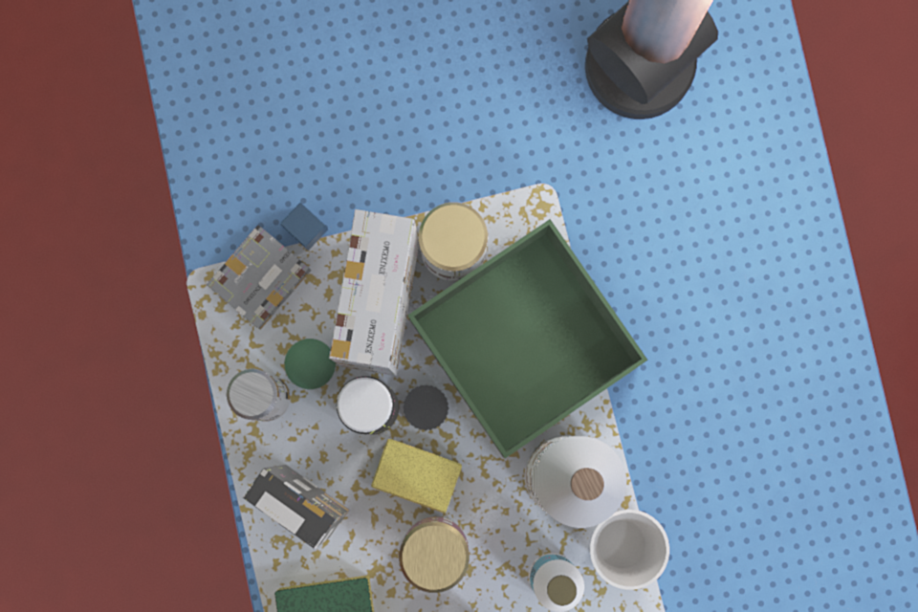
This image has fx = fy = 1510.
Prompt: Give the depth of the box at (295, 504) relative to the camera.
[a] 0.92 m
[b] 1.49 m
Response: b

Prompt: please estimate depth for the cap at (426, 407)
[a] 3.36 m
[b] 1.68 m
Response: b

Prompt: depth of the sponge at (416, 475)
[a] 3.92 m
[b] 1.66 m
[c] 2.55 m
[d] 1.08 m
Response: b

